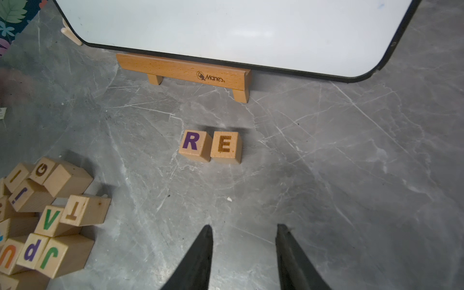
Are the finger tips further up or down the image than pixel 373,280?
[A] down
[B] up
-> [B]
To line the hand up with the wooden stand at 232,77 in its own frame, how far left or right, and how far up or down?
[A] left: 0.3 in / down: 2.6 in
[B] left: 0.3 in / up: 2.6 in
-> [B]
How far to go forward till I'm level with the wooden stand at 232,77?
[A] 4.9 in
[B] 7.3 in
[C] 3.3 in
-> [A]
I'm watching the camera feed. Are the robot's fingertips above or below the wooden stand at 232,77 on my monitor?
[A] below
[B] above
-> [A]
